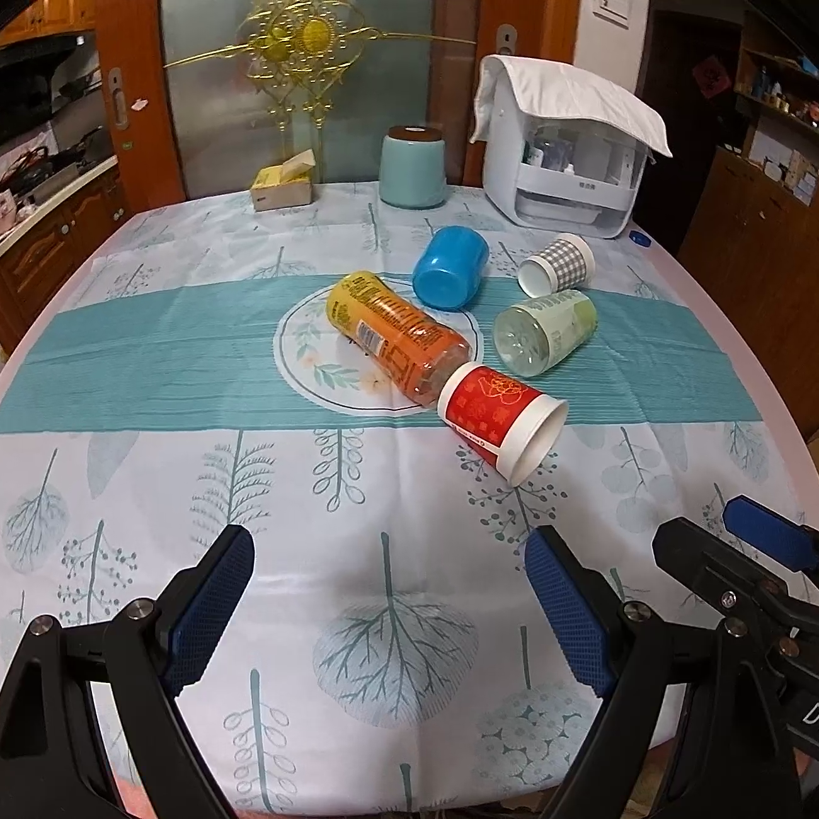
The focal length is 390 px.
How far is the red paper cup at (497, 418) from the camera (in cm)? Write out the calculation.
Physical size ≈ 5.8 cm
Endpoints: (480, 456), (515, 379)
Size in pixels = √((515 - 480)² + (456 - 379)²) = 85 px
Depth = focal length · physical size / size in pixels = 390 · 5.8 / 85 = 26.6 cm
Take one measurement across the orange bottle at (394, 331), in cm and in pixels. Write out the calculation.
Physical size ≈ 5.5 cm
Endpoints: (373, 358), (415, 306)
Size in pixels = √((415 - 373)² + (358 - 306)²) = 67 px
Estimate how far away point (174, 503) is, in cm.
25.8
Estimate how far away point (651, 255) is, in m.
0.563
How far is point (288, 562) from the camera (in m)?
0.238
